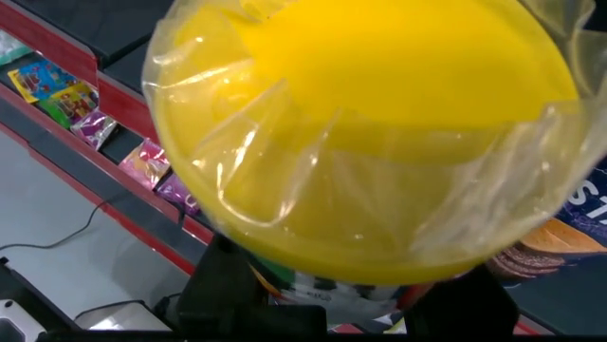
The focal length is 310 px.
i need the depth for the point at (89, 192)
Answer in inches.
I'd estimate 44.1 inches.
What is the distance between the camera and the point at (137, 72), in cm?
About 34.5 centimetres.
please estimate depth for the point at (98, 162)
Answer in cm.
I'd estimate 78.1 centimetres.
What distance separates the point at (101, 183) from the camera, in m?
I'd say 1.117 metres.
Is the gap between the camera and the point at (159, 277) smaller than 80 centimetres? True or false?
false
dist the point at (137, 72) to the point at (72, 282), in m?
The distance is about 1.049 metres.
